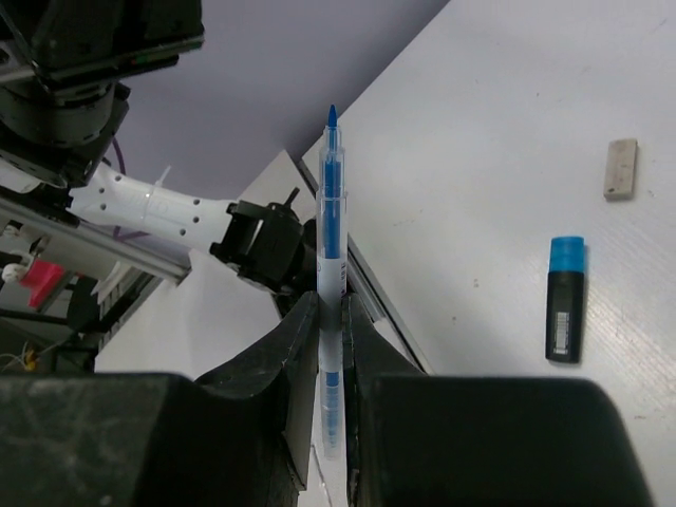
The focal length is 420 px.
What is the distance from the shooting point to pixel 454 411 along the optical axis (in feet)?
0.10

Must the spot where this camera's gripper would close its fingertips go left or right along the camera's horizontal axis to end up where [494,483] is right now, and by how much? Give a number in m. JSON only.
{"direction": "right", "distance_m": 0.016}

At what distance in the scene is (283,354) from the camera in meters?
0.09

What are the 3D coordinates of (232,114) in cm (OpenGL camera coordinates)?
(-18.0, 21.4, -65.1)

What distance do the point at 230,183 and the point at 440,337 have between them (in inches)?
18.97

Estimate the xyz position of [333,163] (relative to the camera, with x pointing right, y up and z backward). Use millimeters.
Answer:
(-4, 26, -124)

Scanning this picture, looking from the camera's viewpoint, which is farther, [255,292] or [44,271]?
[44,271]

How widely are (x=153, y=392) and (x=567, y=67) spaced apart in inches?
20.39

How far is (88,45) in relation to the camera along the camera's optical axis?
0.413ft

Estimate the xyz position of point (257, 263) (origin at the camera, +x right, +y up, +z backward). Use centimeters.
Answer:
(-9.0, -1.3, -41.5)

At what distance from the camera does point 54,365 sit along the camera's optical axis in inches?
84.71

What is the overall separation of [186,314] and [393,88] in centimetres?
50.0

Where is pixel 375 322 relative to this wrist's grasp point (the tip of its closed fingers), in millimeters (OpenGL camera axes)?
(36, -59, -298)

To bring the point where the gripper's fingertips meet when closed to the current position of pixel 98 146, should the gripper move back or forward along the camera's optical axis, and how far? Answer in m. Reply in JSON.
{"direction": "forward", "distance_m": 0.124}

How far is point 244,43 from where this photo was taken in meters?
0.59

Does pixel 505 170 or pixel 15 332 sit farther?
pixel 15 332

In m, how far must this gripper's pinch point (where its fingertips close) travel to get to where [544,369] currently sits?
0.26

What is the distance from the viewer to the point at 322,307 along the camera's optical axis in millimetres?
133

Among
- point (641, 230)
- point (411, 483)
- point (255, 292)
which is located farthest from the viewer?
point (255, 292)

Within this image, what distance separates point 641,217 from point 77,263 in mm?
1097

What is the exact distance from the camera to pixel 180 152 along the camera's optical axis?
25.88 inches

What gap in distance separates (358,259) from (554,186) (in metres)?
0.23

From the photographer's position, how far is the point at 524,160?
0.42 metres

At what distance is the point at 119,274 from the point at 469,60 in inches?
34.09

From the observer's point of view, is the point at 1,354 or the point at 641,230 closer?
the point at 641,230

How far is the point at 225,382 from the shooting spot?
0.232 ft

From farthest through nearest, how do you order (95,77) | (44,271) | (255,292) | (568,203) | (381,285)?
(44,271) → (255,292) → (381,285) → (568,203) → (95,77)
